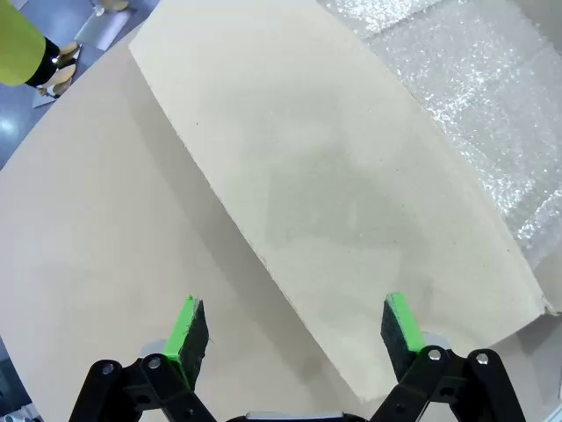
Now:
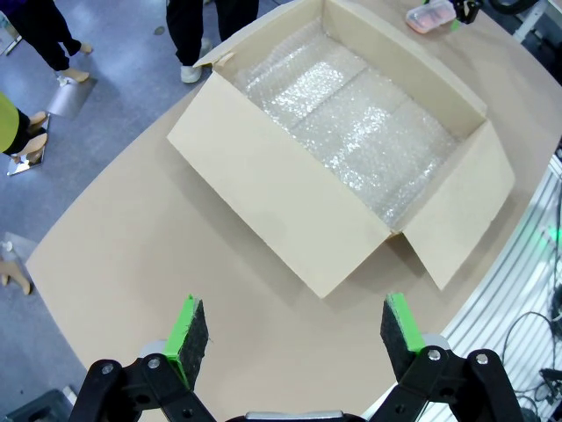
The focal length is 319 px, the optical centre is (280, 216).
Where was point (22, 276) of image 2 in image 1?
hidden
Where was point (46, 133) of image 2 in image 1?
[75, 64]
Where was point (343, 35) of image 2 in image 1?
out of view
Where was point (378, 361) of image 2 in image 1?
out of view
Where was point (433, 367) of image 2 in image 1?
on the gripper
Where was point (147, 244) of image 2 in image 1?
[89, 224]
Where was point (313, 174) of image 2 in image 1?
[405, 136]
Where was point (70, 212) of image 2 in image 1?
[13, 161]
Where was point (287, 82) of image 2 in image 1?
out of view
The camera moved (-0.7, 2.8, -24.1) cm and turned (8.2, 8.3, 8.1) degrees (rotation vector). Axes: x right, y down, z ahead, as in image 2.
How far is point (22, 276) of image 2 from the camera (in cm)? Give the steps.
In image 1: hidden, so can't triangulate
Depth: about 132.9 cm
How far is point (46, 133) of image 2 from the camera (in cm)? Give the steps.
In image 1: (75, 64)
Lens distortion: too large to triangulate
Depth: about 151.7 cm
